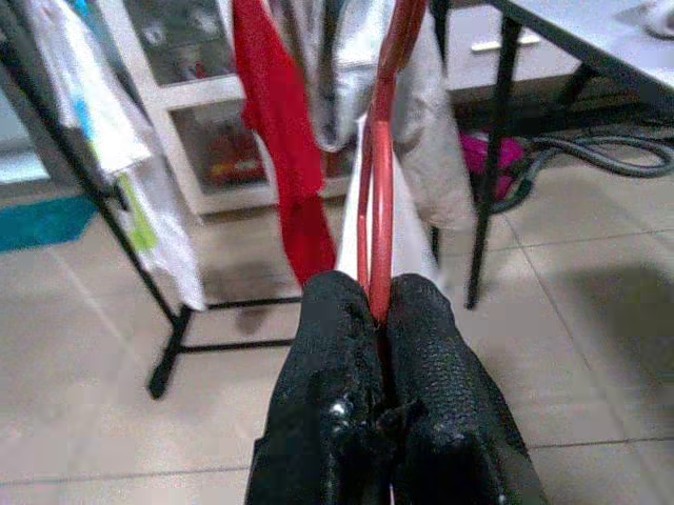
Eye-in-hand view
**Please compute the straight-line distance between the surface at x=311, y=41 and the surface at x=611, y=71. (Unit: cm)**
36.8

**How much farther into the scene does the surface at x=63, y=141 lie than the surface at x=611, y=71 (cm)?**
40.7

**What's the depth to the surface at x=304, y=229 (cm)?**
72.7

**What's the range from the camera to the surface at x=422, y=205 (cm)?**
72.5

